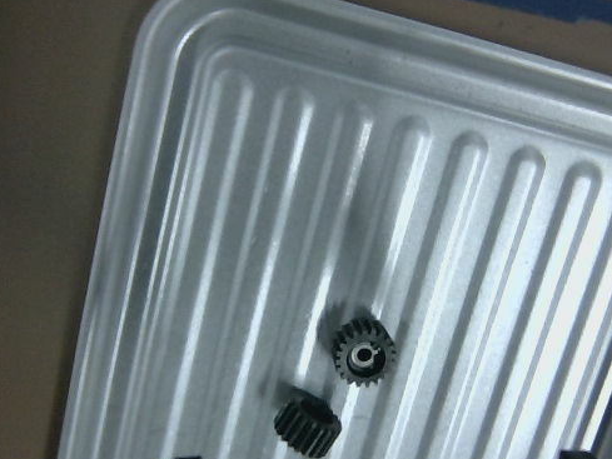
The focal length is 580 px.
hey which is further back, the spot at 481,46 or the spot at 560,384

The spot at 560,384

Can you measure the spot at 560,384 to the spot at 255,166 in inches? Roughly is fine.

About 5 inches

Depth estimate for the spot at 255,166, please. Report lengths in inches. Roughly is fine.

About 8 inches

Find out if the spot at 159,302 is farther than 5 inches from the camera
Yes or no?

Yes

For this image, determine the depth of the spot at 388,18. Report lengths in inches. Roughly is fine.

About 7 inches

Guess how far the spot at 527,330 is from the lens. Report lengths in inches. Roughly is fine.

About 8 inches

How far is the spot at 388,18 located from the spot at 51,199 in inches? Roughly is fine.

About 5 inches

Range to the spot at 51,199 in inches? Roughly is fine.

About 8 inches

